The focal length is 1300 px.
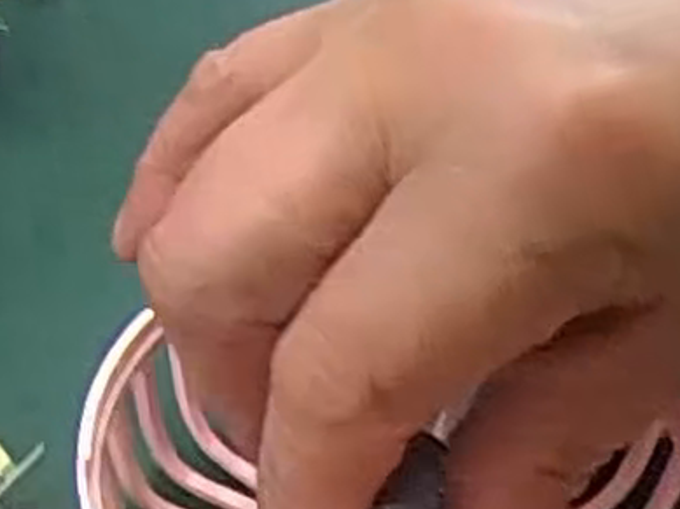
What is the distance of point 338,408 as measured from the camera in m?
0.162

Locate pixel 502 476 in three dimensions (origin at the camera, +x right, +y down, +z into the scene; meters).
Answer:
(0.023, 0.031, 0.183)

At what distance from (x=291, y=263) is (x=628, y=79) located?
0.048 m

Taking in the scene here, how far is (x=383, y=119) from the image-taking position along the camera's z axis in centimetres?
16.9

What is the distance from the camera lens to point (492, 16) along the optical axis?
0.170m

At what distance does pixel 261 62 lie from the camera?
0.204 metres

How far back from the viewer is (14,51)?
306 millimetres

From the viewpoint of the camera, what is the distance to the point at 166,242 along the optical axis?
6.58 inches

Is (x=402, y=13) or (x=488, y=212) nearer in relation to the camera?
(x=488, y=212)

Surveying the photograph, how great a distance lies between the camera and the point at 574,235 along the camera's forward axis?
0.518 ft

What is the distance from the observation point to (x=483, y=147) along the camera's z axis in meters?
0.160

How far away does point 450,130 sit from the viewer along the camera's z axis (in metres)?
0.164

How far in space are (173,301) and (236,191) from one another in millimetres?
16

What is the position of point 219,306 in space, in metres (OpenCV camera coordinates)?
(-0.016, 0.007, 0.169)

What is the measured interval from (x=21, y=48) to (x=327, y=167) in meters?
0.164

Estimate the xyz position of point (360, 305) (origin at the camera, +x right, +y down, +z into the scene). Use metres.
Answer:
(0.003, 0.006, 0.161)

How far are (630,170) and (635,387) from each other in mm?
40

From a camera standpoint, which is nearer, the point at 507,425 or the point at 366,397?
the point at 366,397

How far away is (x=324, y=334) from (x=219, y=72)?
5.9 centimetres
